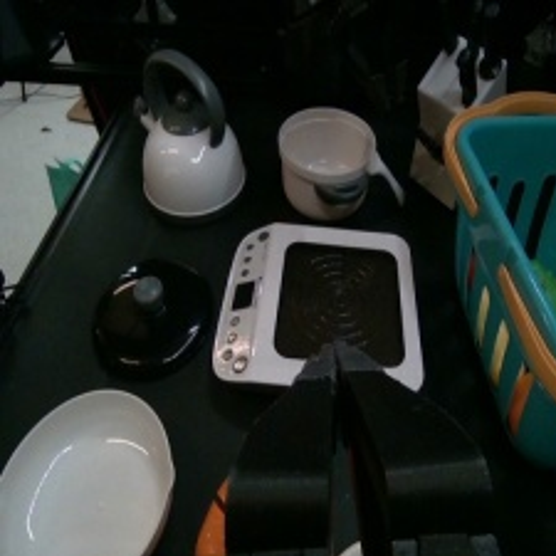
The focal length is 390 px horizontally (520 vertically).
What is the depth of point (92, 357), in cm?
34.8
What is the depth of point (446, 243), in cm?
45.7
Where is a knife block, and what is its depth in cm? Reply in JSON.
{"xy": [441, 90], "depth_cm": 41.9}
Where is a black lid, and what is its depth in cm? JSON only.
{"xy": [156, 315], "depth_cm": 35.2}
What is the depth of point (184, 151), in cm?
42.0
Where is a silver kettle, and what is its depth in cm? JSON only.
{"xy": [191, 161], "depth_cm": 42.1}
